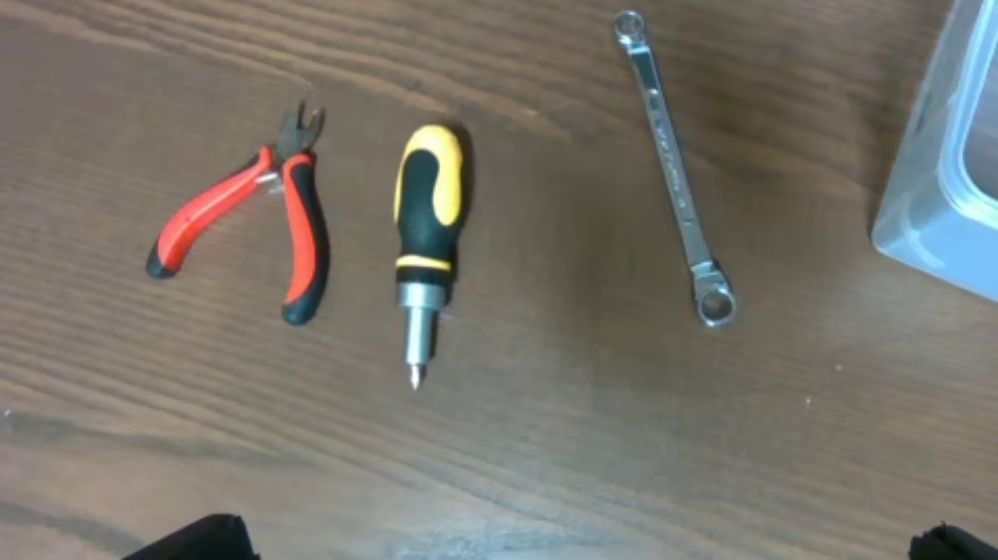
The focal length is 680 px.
Prompt: How wide does the hand have to open to take the yellow-and-black screwdriver? In inches, please. Format: JSON
Response: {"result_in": 0.9}

Prompt: how long the yellow-and-black screwdriver in real life
In inches, please. Format: JSON
Response: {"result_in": 4.1}

Prompt: Distance, the yellow-and-black screwdriver at (x=428, y=190) to the silver wrench at (x=715, y=298)? In inches, please. Format: JSON
Response: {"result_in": 5.6}

